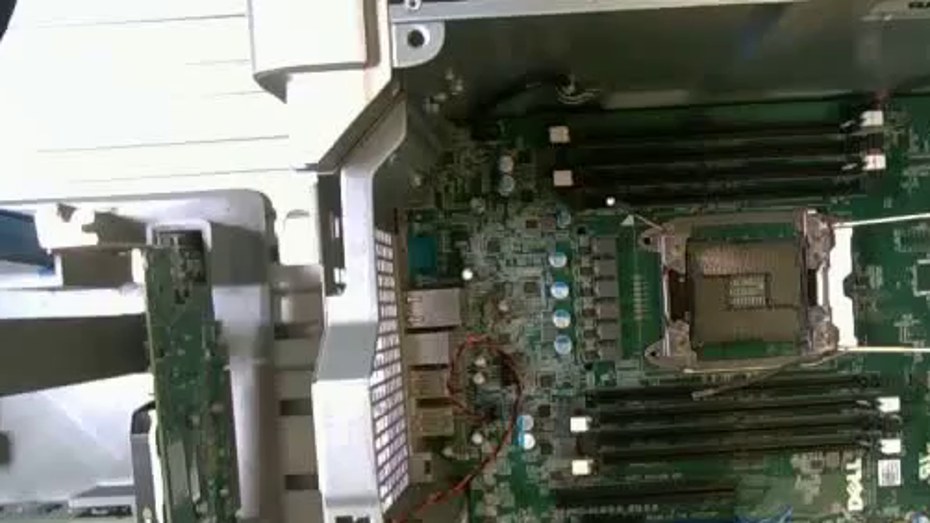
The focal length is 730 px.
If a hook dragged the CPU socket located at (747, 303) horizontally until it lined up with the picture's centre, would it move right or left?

left

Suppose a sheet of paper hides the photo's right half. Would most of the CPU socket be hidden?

yes

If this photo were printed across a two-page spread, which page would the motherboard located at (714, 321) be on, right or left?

right

